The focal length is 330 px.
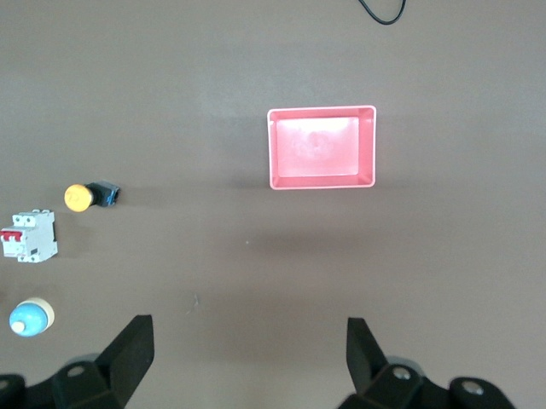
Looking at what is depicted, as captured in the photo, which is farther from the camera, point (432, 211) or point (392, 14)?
point (432, 211)

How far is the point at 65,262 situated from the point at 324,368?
0.49 metres

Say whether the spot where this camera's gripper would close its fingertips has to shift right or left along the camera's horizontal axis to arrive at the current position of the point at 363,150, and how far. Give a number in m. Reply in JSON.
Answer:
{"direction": "right", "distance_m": 0.141}

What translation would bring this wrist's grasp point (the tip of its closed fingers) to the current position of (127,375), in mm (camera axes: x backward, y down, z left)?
(40, 4, 45)

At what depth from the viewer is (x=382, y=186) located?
51.8 cm

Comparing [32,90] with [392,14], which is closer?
[392,14]

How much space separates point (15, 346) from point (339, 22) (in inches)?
30.95

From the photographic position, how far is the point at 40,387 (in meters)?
0.11

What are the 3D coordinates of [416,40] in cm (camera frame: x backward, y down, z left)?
(-47.6, -24.1, -20.6)

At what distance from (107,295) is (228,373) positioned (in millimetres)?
257

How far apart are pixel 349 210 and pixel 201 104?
0.28 metres

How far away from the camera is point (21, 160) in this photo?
1.754 feet

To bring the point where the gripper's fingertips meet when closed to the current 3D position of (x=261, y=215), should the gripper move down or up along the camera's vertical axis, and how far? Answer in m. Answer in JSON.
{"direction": "up", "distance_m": 0.045}

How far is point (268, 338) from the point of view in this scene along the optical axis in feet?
1.89

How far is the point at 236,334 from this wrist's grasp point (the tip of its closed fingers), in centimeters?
44.9

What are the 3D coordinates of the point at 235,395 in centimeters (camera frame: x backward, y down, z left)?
(-60.2, 34.9, 7.2)

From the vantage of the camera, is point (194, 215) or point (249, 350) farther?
point (249, 350)

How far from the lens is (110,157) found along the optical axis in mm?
528

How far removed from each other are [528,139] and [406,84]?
0.671 feet

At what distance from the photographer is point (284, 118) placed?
1.630 feet

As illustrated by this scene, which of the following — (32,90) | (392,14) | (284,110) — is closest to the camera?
(284,110)

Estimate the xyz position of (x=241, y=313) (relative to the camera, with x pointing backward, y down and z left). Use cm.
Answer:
(-56.9, 18.5, 5.8)

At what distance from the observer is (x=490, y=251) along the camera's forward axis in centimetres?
53.0

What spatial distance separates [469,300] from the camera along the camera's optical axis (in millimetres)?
547

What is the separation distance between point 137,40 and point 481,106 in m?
0.53

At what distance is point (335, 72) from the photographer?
489 millimetres

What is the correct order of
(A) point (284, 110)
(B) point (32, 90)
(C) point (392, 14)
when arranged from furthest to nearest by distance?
(B) point (32, 90) → (C) point (392, 14) → (A) point (284, 110)
